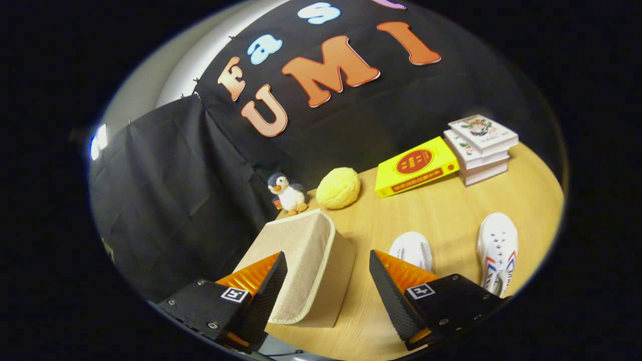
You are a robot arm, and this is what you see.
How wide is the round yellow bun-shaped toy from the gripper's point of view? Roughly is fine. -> ~16 cm.
